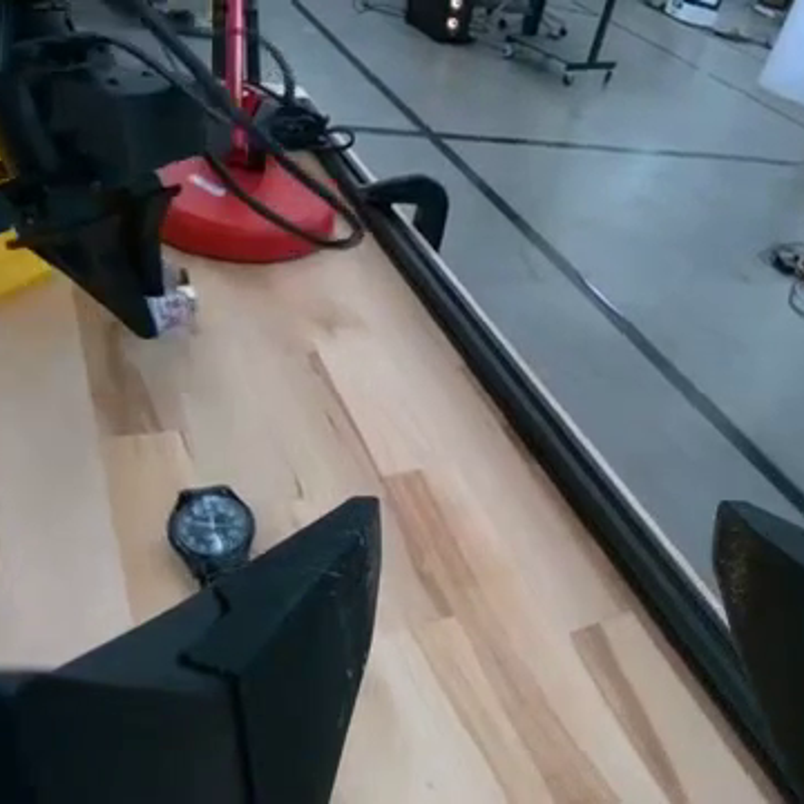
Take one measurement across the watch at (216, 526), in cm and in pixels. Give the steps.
Physical span ≈ 3.5 cm
Opposite edges: (173, 548), (248, 510)
Span in the image = √((248 − 173)² + (548 − 510)²) = 84 px
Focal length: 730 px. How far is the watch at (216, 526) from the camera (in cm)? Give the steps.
Distance = focal length × physical span / span in the image = 730 × 3.5 / 84 = 30.4 cm
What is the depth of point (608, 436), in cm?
193.7
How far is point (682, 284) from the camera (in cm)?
278.7
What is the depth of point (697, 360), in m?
2.36
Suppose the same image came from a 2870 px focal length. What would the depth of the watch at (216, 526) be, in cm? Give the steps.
Distance = focal length × physical span / span in the image = 2870 × 3.5 / 84 = 119.6 cm
